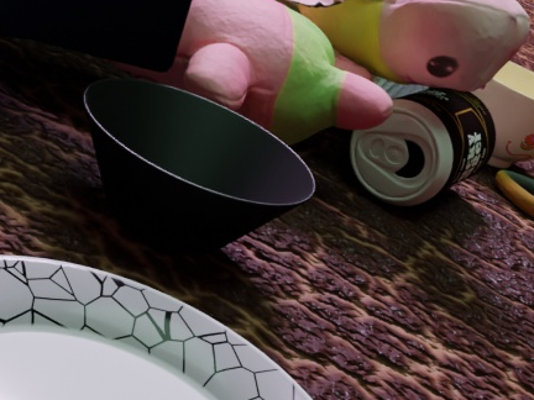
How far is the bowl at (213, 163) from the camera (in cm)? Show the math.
Endpoints: (84, 107), (314, 190)
True size ≈ 12.3 cm
Size in pixels = √((314 − 84)² + (190 − 107)²) = 245 px
Focal length ≈ 1130 px
Distance = focal length × true size ÷ size in pixels = 1130 × 12.3 ÷ 245 = 56.7 cm
